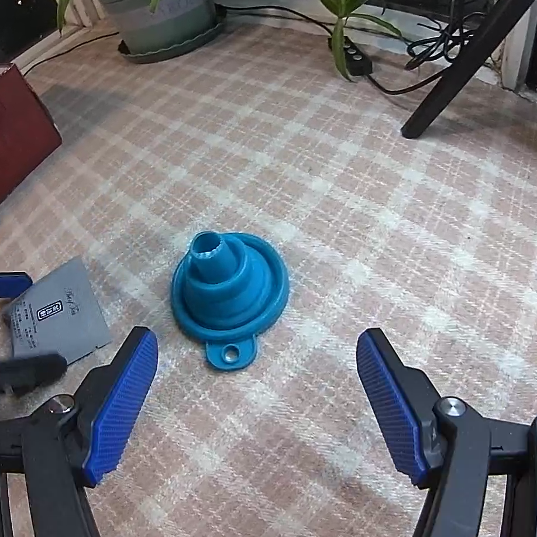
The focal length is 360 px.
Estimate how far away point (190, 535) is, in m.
0.118
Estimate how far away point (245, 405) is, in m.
0.153
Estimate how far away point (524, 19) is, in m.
0.192
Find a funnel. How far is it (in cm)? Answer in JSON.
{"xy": [229, 293], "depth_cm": 16.0}
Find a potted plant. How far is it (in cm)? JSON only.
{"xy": [158, 0], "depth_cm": 27.1}
